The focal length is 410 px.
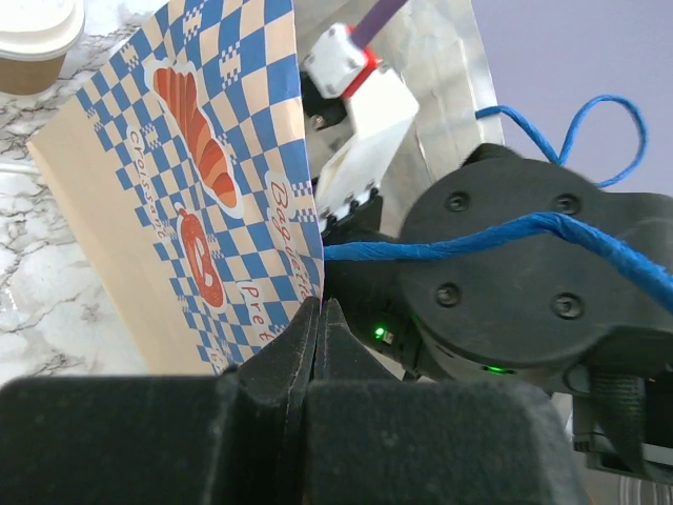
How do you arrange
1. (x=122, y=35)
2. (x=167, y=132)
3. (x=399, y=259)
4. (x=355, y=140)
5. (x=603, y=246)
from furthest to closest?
(x=122, y=35), (x=167, y=132), (x=355, y=140), (x=399, y=259), (x=603, y=246)

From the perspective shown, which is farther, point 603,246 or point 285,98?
point 285,98

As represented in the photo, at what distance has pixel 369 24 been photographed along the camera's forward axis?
5.65 inches

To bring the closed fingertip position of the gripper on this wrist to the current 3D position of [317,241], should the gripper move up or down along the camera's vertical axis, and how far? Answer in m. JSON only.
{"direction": "up", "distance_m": 0.024}

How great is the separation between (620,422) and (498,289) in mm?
74

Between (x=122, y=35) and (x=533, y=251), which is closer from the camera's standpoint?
(x=533, y=251)

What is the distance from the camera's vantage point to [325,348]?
97mm

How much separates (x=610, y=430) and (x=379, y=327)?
0.302ft

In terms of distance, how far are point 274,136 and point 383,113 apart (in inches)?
2.03

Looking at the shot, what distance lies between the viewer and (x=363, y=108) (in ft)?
0.530

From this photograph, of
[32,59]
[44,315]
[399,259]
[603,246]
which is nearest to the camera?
[603,246]

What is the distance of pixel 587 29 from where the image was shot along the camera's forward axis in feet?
1.706

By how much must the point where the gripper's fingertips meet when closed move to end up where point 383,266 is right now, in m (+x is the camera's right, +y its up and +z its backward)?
(0.026, 0.015, -0.038)

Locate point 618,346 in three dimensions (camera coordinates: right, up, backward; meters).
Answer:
(0.070, -0.022, -0.101)

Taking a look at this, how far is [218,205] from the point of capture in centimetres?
18.5

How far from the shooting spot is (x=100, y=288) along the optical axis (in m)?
0.348

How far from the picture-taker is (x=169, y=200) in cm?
21.4

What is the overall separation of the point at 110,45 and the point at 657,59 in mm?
598

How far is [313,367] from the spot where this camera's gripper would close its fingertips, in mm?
61

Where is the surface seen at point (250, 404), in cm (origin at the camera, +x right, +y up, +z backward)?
(-0.9, -1.4, -4.0)

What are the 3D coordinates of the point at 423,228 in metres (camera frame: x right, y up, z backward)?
(0.023, 0.008, -0.115)

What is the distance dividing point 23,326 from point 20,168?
0.127m

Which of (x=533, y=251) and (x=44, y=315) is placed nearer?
(x=533, y=251)

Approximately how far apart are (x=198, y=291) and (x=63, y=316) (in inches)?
7.04

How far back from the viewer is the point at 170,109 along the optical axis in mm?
184

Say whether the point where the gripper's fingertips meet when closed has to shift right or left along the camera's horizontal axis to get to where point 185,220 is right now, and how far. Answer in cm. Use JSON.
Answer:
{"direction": "left", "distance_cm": 7.3}

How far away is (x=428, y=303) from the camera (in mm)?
106
